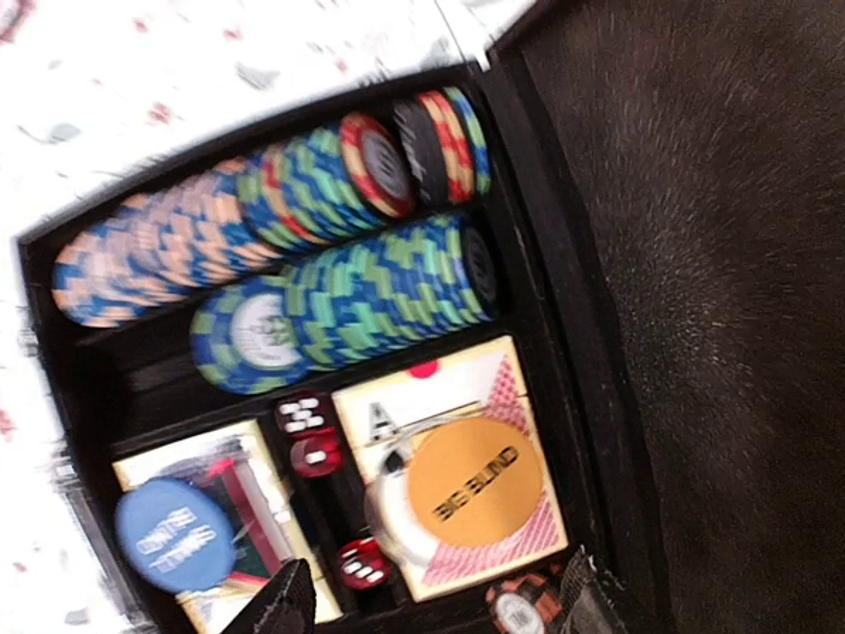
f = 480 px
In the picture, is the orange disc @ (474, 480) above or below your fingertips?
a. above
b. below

a. above

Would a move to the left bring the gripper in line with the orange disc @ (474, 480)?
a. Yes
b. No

b. No

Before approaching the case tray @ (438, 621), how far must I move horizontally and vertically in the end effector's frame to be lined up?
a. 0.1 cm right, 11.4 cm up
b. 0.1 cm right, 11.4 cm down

b. 0.1 cm right, 11.4 cm down

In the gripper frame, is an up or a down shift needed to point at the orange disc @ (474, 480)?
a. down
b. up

a. down

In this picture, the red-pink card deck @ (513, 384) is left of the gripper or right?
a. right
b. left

a. right

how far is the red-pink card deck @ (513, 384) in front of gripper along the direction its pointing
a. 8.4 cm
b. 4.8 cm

a. 8.4 cm

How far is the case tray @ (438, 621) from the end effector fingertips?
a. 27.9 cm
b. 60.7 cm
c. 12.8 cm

c. 12.8 cm

